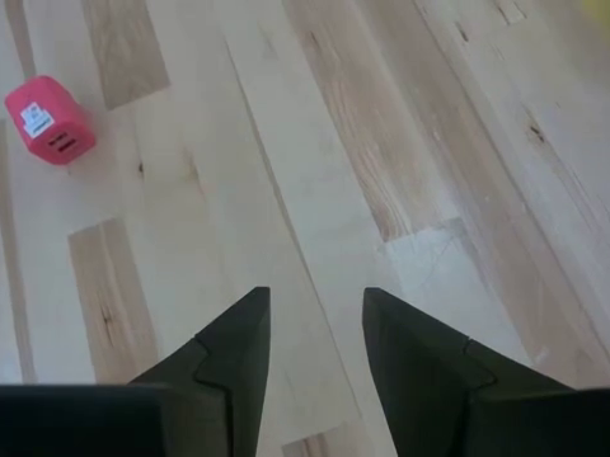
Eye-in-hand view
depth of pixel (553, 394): 4.6 cm
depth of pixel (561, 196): 22.9 cm
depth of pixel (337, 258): 23.1 cm
